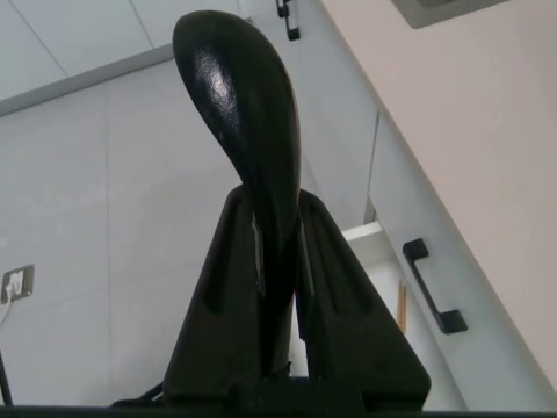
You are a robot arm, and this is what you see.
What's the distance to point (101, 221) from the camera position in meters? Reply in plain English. 1.35 meters from the camera.
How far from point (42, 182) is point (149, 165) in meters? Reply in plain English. About 0.50 meters.
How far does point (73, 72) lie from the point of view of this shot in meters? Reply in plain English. I'd estimate 1.56 meters.
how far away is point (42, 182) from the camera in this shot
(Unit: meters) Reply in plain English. About 1.50 meters from the camera.
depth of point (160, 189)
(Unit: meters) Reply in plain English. About 1.35 meters from the camera.
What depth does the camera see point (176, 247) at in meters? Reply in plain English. Estimated at 1.23 meters.
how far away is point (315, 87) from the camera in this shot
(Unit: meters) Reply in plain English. It's 0.71 meters away.
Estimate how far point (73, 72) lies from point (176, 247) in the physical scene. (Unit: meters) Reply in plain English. I get 0.96 meters.
